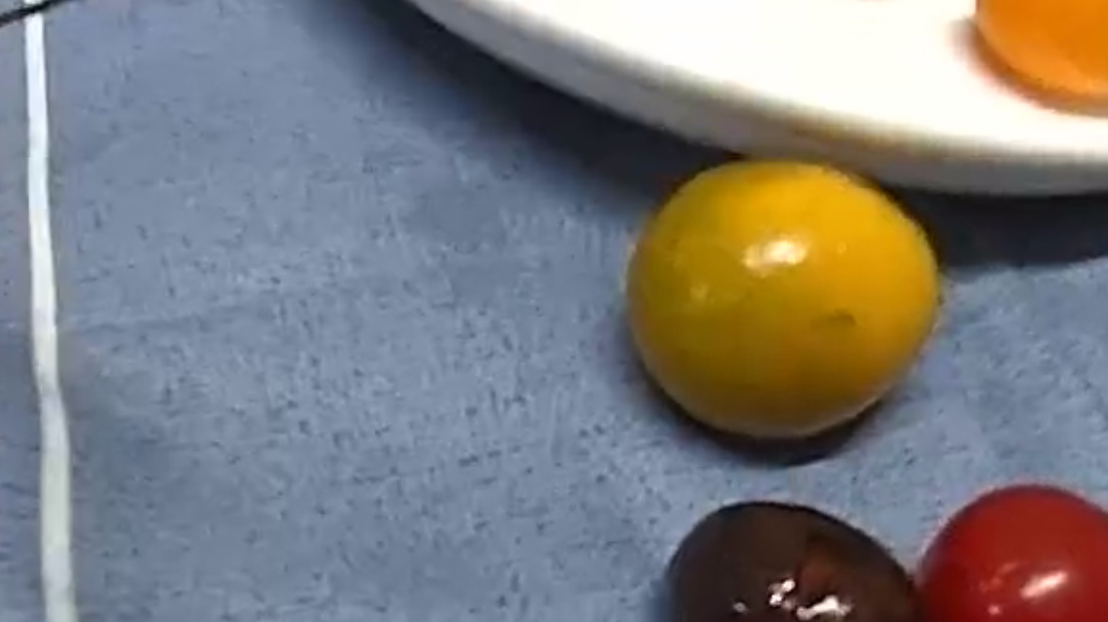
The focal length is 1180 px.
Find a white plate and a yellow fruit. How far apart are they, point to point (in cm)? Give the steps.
White plate: at (843, 110), depth: about 16.2 cm
Yellow fruit: at (778, 298), depth: about 14.6 cm
Offset in the image plane: about 3.0 cm
Depth offset = 16.2 - 14.6 = 1.6 cm
Total distance = sqrt(offset in the image plane^2 + depth offset^2) = sqrt(3.0^2 + 1.6^2) = 3.4 cm
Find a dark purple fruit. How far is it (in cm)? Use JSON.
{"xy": [794, 621], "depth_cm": 12.8}
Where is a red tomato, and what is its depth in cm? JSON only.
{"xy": [1037, 601], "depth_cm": 13.1}
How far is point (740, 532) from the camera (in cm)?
13.2
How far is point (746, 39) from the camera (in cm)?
21.7
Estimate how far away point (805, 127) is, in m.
0.16
